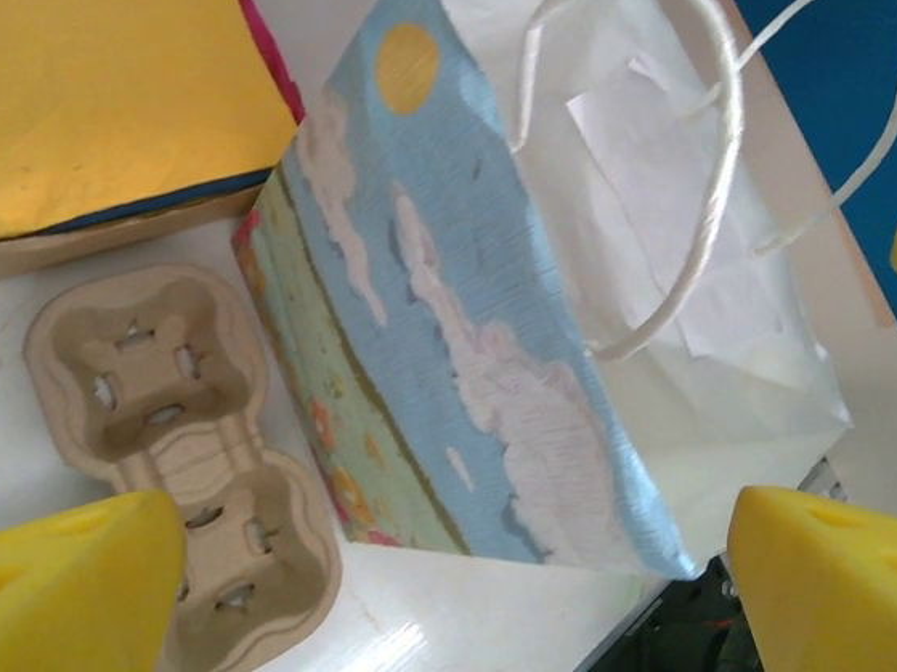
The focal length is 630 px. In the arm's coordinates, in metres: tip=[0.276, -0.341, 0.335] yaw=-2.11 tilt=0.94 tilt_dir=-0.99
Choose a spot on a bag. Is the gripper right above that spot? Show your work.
Bag: at (453, 278)
Spot straight below the gripper: (181, 527)
Error right in the picture ≈ 0.051 m
Error up in the picture ≈ 0.080 m
Picture right, in the arm's axes = (cos(yaw), sin(yaw)) = (cos(-2.11), sin(-2.11)) = (-0.513, -0.858)
Picture up, in the arm's axes = (-sin(yaw), cos(yaw)) = (0.858, -0.513)
Move = error right × picture right + error up × picture up = 0.051 × (-0.513, -0.858) + 0.080 × (0.858, -0.513) = (0.042, -0.085) m
New position = tip + move = (0.276, -0.341) + (0.042, -0.085) = (0.318, -0.426) m
Distance to move = √(0.042² + (-0.085)²) = 0.095 m
Lined up (within 0.02 m)? 0.095 ≥ 0.02, so no
